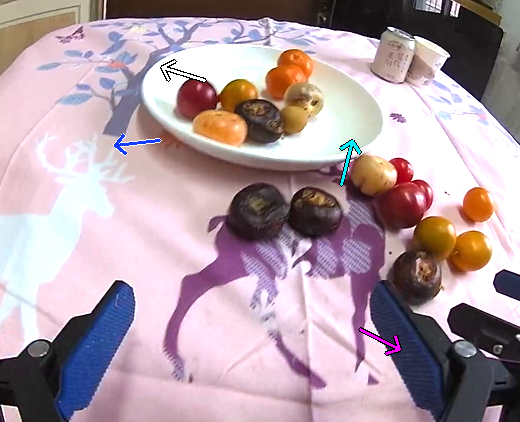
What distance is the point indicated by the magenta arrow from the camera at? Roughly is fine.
Approximately 9 cm
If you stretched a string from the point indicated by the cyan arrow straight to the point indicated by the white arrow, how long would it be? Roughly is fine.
Approximately 22 cm
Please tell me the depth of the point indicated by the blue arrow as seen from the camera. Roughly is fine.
Approximately 26 cm
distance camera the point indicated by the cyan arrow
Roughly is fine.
Approximately 30 cm
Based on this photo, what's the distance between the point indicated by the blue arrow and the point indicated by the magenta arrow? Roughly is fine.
Approximately 27 cm
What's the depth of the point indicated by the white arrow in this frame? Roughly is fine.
Approximately 31 cm
